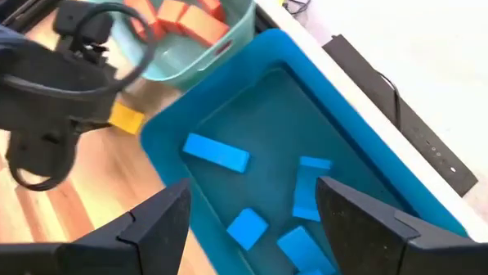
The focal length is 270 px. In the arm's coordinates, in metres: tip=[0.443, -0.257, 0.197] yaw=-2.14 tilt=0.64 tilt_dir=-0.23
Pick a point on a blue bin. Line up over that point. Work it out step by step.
Blue bin: at (349, 142)
Spot straight below the gripper: (283, 201)
Gap right in the image ≈ 0.073 m
Gap up in the image ≈ 0.062 m
Image right, in the arm's axes = (cos(yaw), sin(yaw)) = (cos(-2.14), sin(-2.14)) = (-0.539, -0.842)
Image up, in the arm's axes = (-sin(yaw), cos(yaw)) = (0.842, -0.539)
Move = gap right * image right + gap up * image up = 0.073 * (-0.539, -0.842) + 0.062 * (0.842, -0.539) = (0.013, -0.095) m
New position = tip + move = (0.443, -0.257) + (0.013, -0.095) = (0.456, -0.352) m
Distance to move = sqrt(0.013^2 + (-0.095)^2) = 0.096 m
Already lined up (within 0.02 m)? 0.096 >= 0.02, so no
